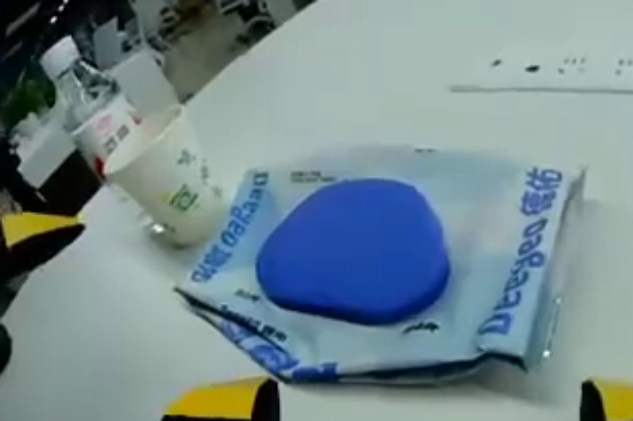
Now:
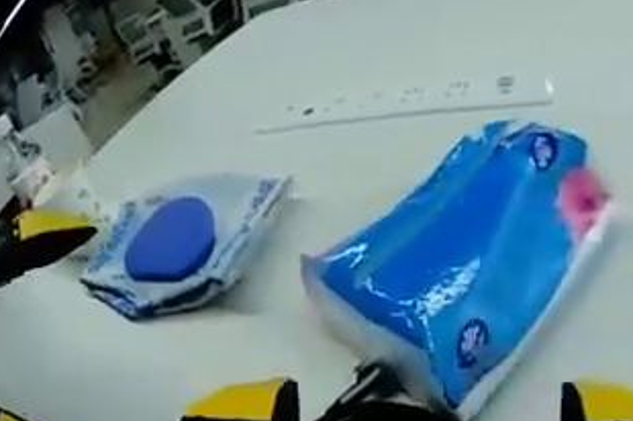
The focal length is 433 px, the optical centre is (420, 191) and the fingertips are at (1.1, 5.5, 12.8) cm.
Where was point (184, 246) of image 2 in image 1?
[392, 266]
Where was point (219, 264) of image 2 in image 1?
[508, 326]
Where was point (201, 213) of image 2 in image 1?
[414, 211]
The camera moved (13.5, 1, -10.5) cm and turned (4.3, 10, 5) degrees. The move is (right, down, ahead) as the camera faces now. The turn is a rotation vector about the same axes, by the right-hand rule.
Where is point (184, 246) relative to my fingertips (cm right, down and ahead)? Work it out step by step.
In image 1: (392, 266)
Lens distortion: too large to triangulate
Estimated depth ≈ 29.0 cm
Right of the camera ≈ -17.8 cm
Down from the camera ≈ 4.1 cm
From the fingertips = (right, down, depth) − fingertips = (-17.8, 4.1, 29.0) − (1.1, 5.5, 12.8) = (-18.9, -1.4, 16.2) cm
Would the fingertips close on that exact spot? no
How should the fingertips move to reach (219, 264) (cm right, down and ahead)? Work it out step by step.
In image 1: (508, 326)
Lens distortion: too large to triangulate
Estimated depth ≈ 25.0 cm
Right of the camera ≈ -12.7 cm
Down from the camera ≈ 4.6 cm
From the fingertips = (right, down, depth) − fingertips = (-12.7, 4.6, 25.0) − (1.1, 5.5, 12.8) = (-13.8, -0.9, 12.2) cm
Would the fingertips close on that exact spot? no
